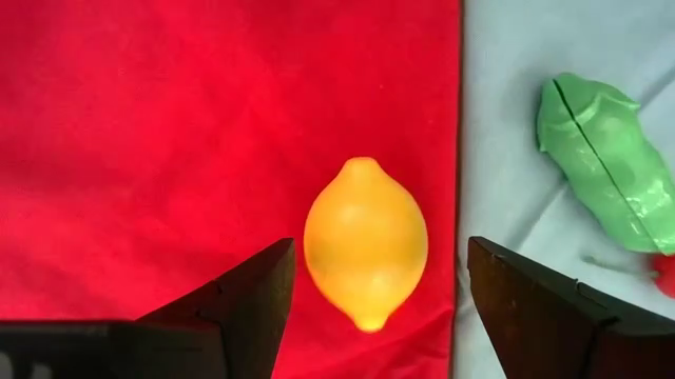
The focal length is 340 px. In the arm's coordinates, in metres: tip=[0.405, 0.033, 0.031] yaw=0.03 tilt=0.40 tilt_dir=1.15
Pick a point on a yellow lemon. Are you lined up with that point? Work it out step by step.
Yellow lemon: pixel (367, 242)
Where the gripper would land: (372, 252)
Error right in the image ~ -0.002 m
Error up in the image ~ 0.004 m
Image right, in the arm's axes = (cos(yaw), sin(yaw)) = (cos(0.03), sin(0.03)) = (1.000, 0.030)
Image up, in the arm's axes = (-sin(yaw), cos(yaw)) = (-0.030, 1.000)
Move = error right * image right + error up * image up = -0.002 * (1.000, 0.030) + 0.004 * (-0.030, 1.000) = (-0.002, 0.004) m
Target = tip + move = (0.405, 0.033) + (-0.002, 0.004) = (0.403, 0.037) m
Distance to move = sqrt((-0.002)**2 + 0.004**2) = 0.004 m
Lined up (within 0.02 m)? 0.004 < 0.02, so yes
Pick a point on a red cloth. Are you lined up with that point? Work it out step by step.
Red cloth: pixel (158, 125)
Where the gripper would land: (372, 252)
Error right in the image ~ -0.073 m
Error up in the image ~ 0.045 m
Image right, in the arm's axes = (cos(yaw), sin(yaw)) = (cos(0.03), sin(0.03)) = (1.000, 0.030)
Image up, in the arm's axes = (-sin(yaw), cos(yaw)) = (-0.030, 1.000)
Move = error right * image right + error up * image up = -0.073 * (1.000, 0.030) + 0.045 * (-0.030, 1.000) = (-0.074, 0.043) m
Target = tip + move = (0.405, 0.033) + (-0.074, 0.043) = (0.331, 0.076) m
Distance to move = sqrt((-0.074)**2 + 0.043**2) = 0.086 m
Lined up (within 0.02 m)? 0.086 >= 0.02, so no
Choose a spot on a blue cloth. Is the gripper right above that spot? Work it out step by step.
Blue cloth: pixel (506, 63)
Where the gripper would land: (372, 252)
Error right in the image ~ 0.066 m
Error up in the image ~ 0.074 m
Image right, in the arm's axes = (cos(yaw), sin(yaw)) = (cos(0.03), sin(0.03)) = (1.000, 0.030)
Image up, in the arm's axes = (-sin(yaw), cos(yaw)) = (-0.030, 1.000)
Move = error right * image right + error up * image up = 0.066 * (1.000, 0.030) + 0.074 * (-0.030, 1.000) = (0.064, 0.076) m
Target = tip + move = (0.405, 0.033) + (0.064, 0.076) = (0.469, 0.109) m
Distance to move = sqrt(0.064**2 + 0.076**2) = 0.099 m
Lined up (within 0.02 m)? 0.099 >= 0.02, so no
